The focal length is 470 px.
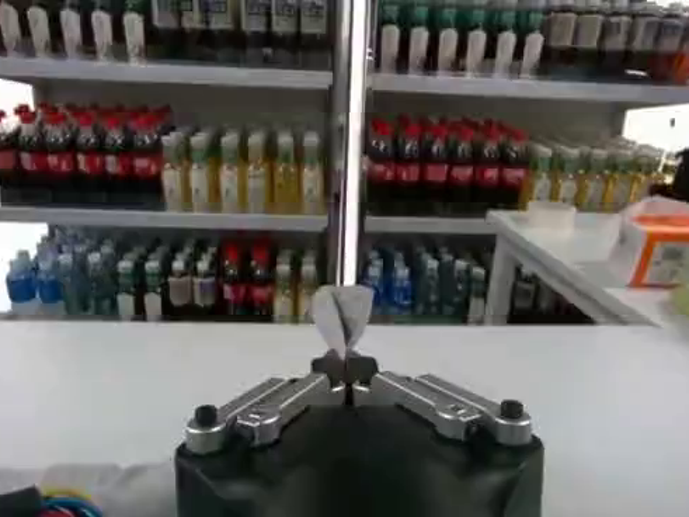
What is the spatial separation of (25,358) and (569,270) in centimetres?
74.3

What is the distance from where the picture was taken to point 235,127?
1.48 metres

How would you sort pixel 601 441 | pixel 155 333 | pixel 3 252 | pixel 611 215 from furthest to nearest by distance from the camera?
pixel 3 252 → pixel 611 215 → pixel 155 333 → pixel 601 441

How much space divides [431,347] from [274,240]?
1.02 m

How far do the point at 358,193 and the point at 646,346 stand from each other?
28.16 inches

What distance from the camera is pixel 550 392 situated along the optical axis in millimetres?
419

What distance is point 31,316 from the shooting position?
4.083ft

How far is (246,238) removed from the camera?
1.41m

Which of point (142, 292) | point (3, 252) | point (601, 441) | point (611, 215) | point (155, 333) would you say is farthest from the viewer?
point (3, 252)

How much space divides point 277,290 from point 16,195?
72.6 cm

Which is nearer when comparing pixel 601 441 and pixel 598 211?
pixel 601 441

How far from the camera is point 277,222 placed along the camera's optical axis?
3.992ft

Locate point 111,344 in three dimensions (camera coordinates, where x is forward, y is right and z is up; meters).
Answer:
(0.450, -0.231, -0.085)

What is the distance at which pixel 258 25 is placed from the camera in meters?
1.14

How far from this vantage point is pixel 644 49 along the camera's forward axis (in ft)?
4.00

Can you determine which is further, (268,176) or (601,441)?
(268,176)

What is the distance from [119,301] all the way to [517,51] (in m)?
1.25

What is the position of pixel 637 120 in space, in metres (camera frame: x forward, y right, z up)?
(1.579, 0.983, 0.463)

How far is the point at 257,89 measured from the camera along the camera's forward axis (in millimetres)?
1466

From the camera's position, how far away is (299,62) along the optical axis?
1196mm

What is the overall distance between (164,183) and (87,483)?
3.322ft

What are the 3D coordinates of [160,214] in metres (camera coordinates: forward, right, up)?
(1.181, -0.473, 0.113)

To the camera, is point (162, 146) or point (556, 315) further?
point (556, 315)
